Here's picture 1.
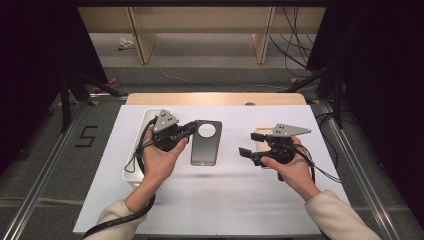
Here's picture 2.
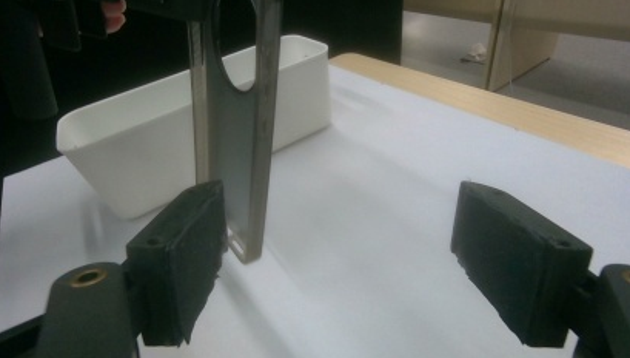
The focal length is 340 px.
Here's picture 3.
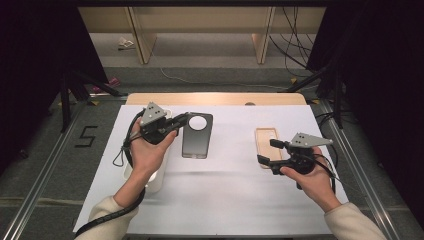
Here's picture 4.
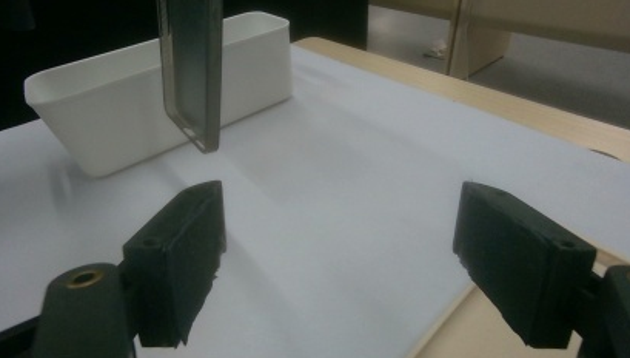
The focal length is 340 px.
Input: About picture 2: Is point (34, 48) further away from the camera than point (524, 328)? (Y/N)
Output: Y
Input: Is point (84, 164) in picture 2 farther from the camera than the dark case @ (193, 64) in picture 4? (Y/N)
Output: Y
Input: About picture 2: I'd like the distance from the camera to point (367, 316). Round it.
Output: Approx. 23 cm
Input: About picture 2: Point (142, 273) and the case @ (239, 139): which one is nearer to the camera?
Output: Point (142, 273)
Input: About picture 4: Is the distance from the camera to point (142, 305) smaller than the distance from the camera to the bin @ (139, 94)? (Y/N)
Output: Y
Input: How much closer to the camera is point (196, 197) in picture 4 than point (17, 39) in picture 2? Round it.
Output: 11 cm
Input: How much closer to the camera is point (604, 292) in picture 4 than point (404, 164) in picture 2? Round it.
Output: 28 cm
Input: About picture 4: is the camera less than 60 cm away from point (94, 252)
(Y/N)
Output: Y
